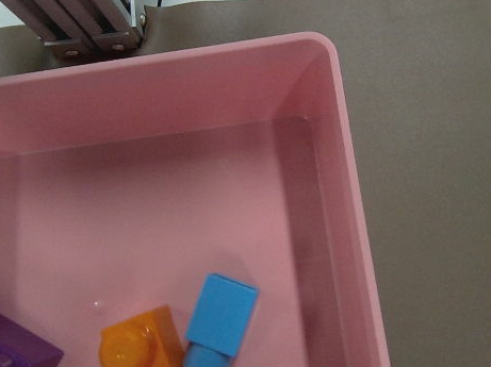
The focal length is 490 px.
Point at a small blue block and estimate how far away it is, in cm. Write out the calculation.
Position in the image: (219, 321)
Opposite edges: (191, 321), (241, 339)
Span in pixels = √((241 - 191)² + (339 - 321)²) = 53 px
True span ≈ 3.0 cm
Depth = focal length × true span / span in pixels = 490 × 3.0 / 53 = 27.7 cm
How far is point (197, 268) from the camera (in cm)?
31.9
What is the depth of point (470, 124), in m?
0.330
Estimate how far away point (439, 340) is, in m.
0.300
